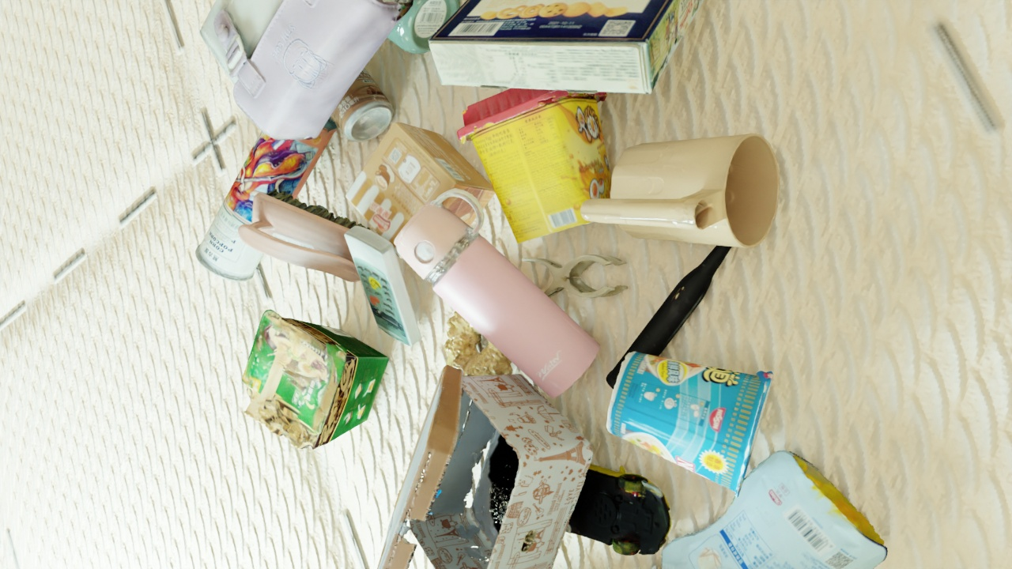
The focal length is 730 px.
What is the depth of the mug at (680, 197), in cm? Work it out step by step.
Opposite edges: (583, 202), (778, 202)
Physical span parallel to the image plane ≈ 14.9 cm
Span in the image = 778 - 583 = 195 px
Depth = focal length · physical span / span in the image = 730 · 14.9 / 195 = 55.8 cm
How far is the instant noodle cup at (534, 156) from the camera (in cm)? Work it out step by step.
Opposite edges: (520, 89), (520, 243)
Physical span parallel to the image plane ≈ 13.4 cm
Span in the image = 243 - 89 = 154 px
Depth = focal length · physical span / span in the image = 730 · 13.4 / 154 = 63.5 cm
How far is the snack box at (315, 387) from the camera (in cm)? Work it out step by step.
Opposite edges: (246, 365), (371, 409)
Physical span parallel to the image plane ≈ 13.9 cm
Span in the image = √((371 - 246)² + (409 - 365)²) = 133 px
Depth = focal length · physical span / span in the image = 730 · 13.9 / 133 = 76.3 cm
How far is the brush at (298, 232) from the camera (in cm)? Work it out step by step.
Opposite edges: (238, 227), (359, 277)
Physical span parallel to the image plane ≈ 13.7 cm
Span in the image = √((359 - 238)² + (277 - 227)²) = 131 px
Depth = focal length · physical span / span in the image = 730 · 13.7 / 131 = 76.3 cm
